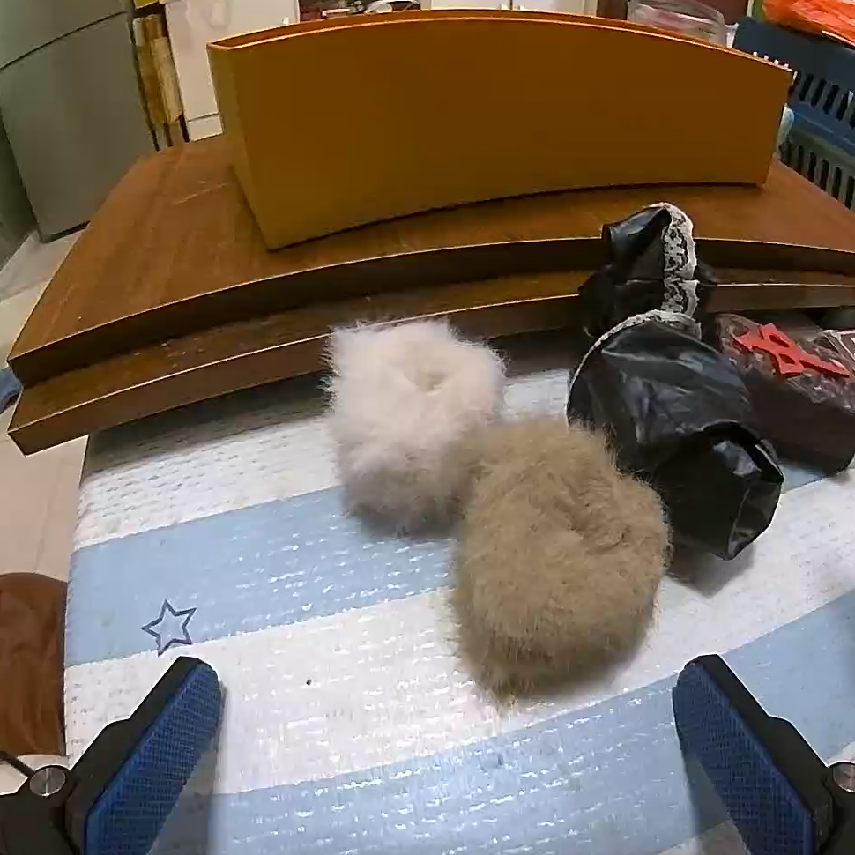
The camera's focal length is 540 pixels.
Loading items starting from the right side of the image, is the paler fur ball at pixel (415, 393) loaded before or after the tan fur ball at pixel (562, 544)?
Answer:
after
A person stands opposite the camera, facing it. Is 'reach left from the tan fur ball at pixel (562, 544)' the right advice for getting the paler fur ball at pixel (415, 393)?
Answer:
no
